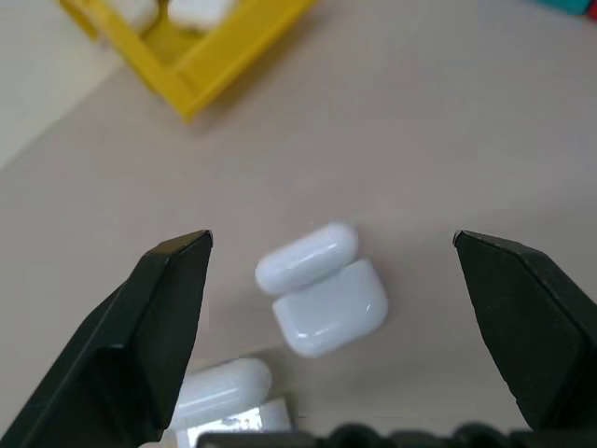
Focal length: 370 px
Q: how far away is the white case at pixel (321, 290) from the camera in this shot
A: Roughly 14.7 cm.
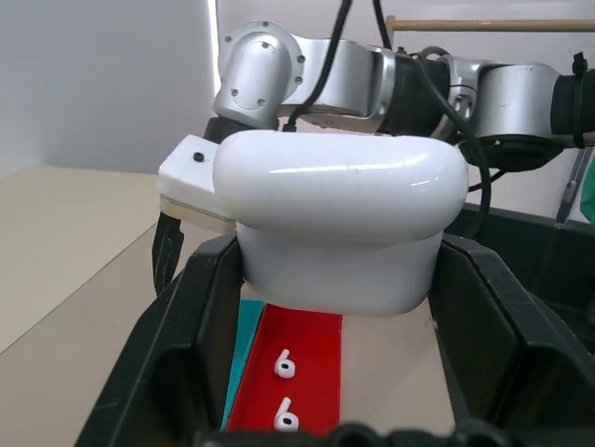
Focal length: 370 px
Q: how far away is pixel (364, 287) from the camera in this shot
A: Roughly 9.1 cm.
